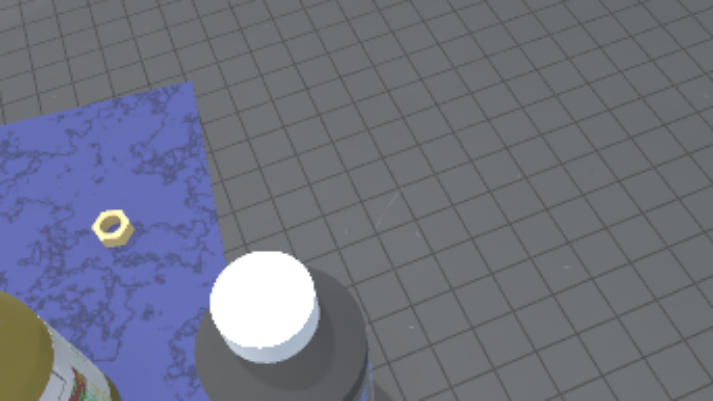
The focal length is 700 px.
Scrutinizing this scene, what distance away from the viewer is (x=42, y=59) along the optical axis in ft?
1.37

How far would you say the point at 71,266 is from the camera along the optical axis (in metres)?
0.34

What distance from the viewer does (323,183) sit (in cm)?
35.8

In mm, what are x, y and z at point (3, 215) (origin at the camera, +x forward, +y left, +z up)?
(358, 182, -7)

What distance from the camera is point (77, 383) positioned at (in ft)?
0.85

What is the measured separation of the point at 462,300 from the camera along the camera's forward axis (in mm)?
320

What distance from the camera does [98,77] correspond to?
0.41 m

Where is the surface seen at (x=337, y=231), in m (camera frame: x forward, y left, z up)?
(0.343, 0.009, -0.015)

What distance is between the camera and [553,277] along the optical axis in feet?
1.06

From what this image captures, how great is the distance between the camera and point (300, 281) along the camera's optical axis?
0.20 meters
